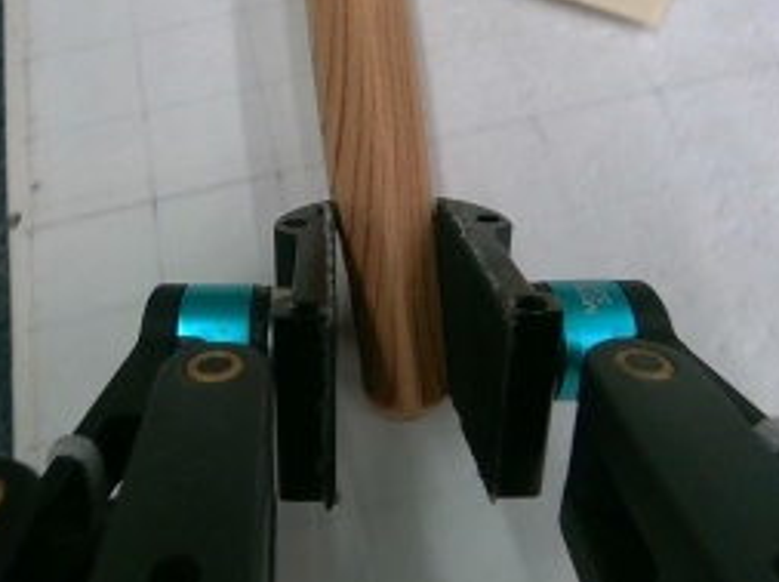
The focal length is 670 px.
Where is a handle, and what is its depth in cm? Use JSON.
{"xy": [358, 26], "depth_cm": 10.1}
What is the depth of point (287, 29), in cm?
13.7
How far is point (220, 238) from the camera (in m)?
0.120
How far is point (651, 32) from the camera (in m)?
0.130
